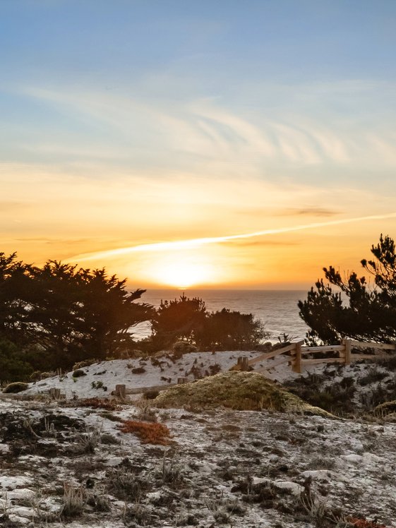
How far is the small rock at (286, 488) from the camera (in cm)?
798.4
